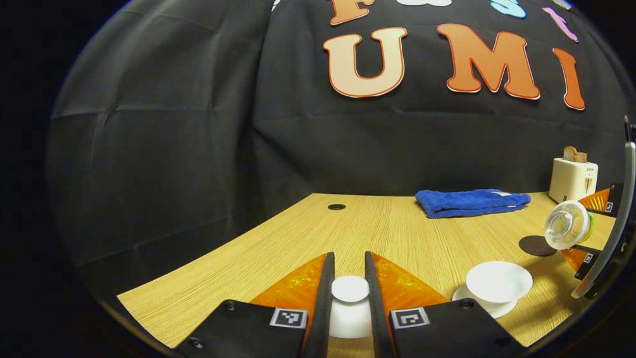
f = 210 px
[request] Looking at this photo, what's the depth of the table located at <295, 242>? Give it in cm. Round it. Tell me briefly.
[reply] 42 centimeters from the camera.
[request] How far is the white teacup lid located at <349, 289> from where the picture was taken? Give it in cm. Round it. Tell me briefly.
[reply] It's 10 centimeters away.
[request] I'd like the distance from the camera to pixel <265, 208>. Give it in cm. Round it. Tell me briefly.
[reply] Depth: 93 centimeters.
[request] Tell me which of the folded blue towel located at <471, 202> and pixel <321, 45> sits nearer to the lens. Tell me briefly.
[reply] The folded blue towel located at <471, 202> is closer to the camera.
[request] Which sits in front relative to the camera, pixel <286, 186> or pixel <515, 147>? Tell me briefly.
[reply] Closer: pixel <515, 147>
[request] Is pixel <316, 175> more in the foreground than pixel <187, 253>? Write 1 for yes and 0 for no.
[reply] 0
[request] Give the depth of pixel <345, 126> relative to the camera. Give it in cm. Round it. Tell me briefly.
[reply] Pixel <345, 126> sits about 73 centimeters away.
